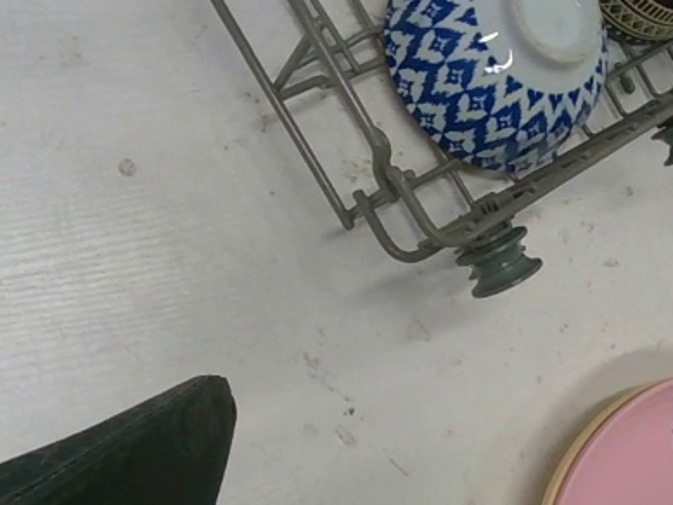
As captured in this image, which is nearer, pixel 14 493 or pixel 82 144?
pixel 14 493

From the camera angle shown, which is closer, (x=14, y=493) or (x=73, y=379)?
(x=14, y=493)

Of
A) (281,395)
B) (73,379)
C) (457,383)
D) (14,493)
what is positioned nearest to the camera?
(14,493)

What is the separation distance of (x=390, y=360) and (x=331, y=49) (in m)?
0.145

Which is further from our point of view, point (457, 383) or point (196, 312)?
point (457, 383)

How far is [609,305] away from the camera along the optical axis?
1.276ft

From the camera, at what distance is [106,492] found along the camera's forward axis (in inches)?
4.12

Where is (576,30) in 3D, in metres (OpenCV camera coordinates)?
(0.108, -0.100, 0.330)

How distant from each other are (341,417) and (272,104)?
0.141 meters

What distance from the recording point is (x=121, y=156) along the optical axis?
0.327 metres

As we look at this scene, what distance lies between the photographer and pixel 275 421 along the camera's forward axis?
0.326 meters

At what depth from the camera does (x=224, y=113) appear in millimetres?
343

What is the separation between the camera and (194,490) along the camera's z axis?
134 mm

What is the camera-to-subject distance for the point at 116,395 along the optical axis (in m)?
0.311

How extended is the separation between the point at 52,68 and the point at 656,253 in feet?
1.019

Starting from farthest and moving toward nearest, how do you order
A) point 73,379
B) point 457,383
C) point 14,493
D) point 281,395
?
point 457,383
point 281,395
point 73,379
point 14,493

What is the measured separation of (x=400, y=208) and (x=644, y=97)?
17.4 cm

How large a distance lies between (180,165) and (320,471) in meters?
0.143

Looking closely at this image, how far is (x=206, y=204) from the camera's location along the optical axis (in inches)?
13.15

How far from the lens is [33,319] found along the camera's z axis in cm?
30.7

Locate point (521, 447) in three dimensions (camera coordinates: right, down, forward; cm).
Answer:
(9.2, 9.7, 35.9)

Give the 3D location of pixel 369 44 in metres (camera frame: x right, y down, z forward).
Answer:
(0.017, -0.099, 0.368)

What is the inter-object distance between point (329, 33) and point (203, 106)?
0.231ft
